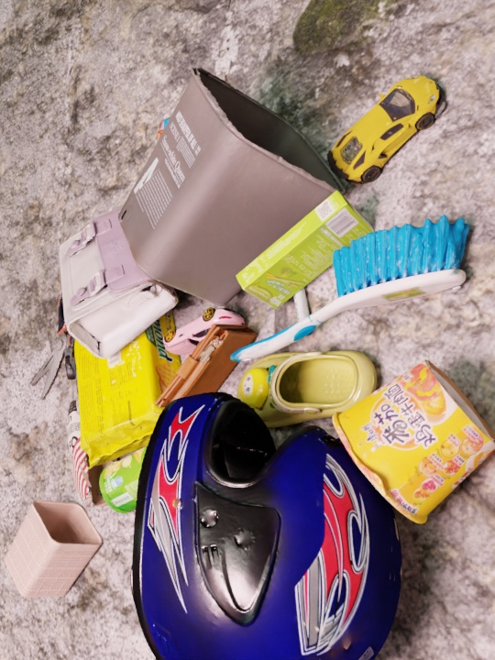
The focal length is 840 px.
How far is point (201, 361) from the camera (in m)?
1.05
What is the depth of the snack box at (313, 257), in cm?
100.1
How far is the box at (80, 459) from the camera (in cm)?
122.9
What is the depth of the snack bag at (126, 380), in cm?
118.6
